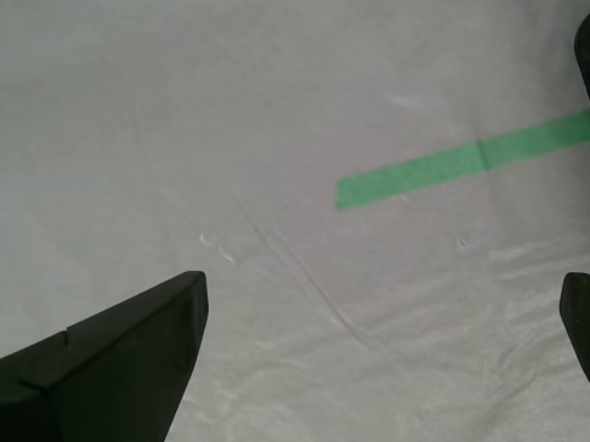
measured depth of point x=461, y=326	286 mm
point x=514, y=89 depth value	280 mm
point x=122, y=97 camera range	309 mm
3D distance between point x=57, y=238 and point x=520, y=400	308 mm
